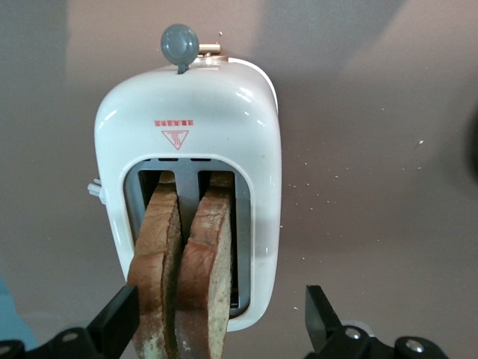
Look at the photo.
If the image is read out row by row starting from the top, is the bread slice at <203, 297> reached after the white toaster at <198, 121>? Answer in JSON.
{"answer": "yes"}
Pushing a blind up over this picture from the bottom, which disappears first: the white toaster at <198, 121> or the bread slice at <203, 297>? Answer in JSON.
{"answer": "the bread slice"}
